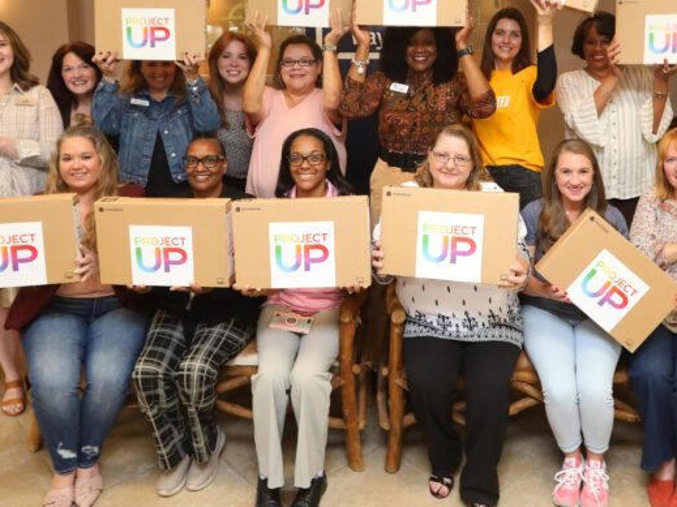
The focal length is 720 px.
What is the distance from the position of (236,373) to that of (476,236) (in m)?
0.93

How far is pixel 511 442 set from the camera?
8.63 ft

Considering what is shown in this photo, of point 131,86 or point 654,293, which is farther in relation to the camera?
point 131,86

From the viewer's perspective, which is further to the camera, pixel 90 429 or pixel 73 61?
pixel 73 61

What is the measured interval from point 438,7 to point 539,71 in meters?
0.47

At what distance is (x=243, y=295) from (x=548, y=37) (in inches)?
55.5

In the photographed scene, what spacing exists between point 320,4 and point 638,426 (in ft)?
6.55

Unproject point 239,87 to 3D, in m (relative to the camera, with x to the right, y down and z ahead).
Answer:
(-0.40, -0.69, 3.02)

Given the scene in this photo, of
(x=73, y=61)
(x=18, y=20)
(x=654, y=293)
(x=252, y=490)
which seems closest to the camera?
(x=654, y=293)

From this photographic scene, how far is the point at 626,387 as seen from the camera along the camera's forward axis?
2.36 m

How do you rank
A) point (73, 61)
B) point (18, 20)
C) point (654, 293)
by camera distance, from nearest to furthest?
1. point (654, 293)
2. point (73, 61)
3. point (18, 20)

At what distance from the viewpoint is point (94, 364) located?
2383 millimetres

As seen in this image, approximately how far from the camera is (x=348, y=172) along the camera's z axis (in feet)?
10.2

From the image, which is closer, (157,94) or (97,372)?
(97,372)

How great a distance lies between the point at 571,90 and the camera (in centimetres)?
272

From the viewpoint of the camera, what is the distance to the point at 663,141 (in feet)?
7.43

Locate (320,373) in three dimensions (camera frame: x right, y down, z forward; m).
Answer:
(-0.05, 0.37, 2.29)

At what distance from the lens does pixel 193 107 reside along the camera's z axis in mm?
2740

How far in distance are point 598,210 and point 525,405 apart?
691 millimetres

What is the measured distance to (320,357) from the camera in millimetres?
2337

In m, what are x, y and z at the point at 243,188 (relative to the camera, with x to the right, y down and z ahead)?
(-0.39, -0.27, 3.02)

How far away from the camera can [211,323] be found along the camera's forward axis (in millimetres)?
2513

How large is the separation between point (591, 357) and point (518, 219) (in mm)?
553
